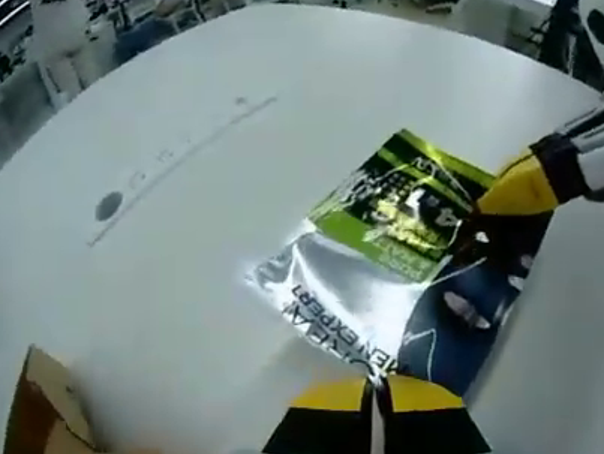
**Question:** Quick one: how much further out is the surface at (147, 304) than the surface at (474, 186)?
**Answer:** 5.9 cm

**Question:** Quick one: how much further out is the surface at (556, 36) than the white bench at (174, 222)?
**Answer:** 25.7 cm

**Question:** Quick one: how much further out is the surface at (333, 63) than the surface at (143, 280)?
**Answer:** 19.8 cm

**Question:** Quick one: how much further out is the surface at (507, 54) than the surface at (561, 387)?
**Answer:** 31.6 cm

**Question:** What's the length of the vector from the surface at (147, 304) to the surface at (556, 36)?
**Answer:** 103.0 cm

